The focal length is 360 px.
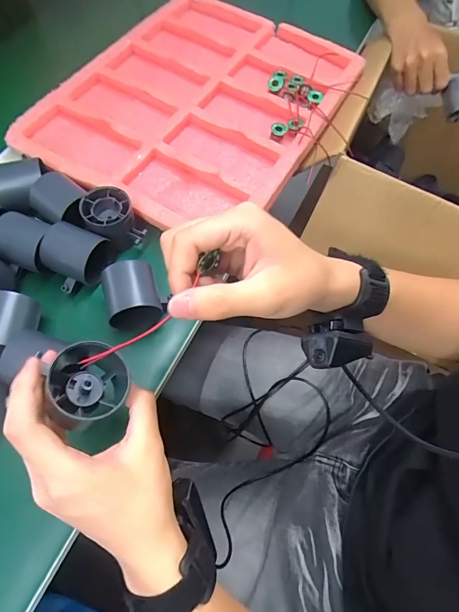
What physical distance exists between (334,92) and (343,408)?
441 millimetres

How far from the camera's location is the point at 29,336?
0.337m

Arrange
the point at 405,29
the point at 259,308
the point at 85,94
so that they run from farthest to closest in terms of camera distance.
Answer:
the point at 405,29
the point at 85,94
the point at 259,308

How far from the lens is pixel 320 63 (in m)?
0.590

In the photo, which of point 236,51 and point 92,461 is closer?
point 92,461

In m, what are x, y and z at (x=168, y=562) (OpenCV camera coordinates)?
(-0.040, 0.168, 0.238)

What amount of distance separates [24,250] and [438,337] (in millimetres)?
425

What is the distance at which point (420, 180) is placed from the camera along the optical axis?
86.6cm

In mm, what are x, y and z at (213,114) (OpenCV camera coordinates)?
(-22, -261, 497)

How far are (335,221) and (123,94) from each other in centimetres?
35.2

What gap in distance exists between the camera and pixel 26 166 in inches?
16.39

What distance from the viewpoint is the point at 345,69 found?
586 millimetres

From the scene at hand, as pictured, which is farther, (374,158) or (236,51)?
(374,158)

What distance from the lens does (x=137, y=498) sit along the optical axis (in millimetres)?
240

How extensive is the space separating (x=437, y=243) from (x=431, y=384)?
0.177m

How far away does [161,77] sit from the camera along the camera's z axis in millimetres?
542

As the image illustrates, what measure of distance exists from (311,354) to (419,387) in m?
0.235

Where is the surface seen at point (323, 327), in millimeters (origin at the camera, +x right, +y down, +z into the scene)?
(78, 18, 305)

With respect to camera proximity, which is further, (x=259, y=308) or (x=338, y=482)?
(x=338, y=482)

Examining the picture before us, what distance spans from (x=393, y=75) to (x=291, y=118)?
0.796 feet

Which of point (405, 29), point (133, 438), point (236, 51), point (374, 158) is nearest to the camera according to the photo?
point (133, 438)

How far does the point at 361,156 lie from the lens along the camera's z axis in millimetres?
812

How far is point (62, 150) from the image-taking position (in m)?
0.478
